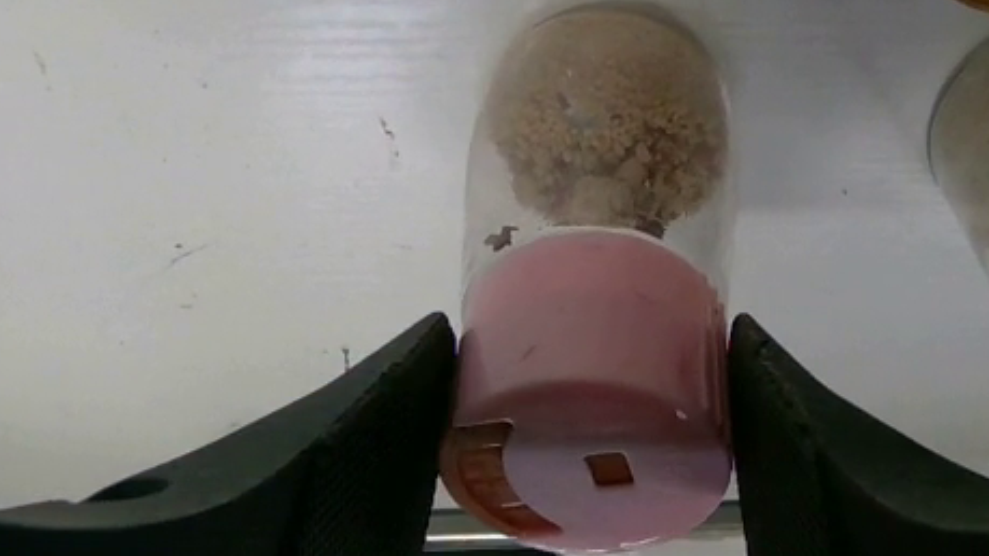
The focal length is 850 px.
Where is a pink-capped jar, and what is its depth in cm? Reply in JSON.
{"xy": [589, 445], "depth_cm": 12.5}
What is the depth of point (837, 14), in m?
0.20
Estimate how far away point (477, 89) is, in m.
0.21
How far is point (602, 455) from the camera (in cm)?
12.6
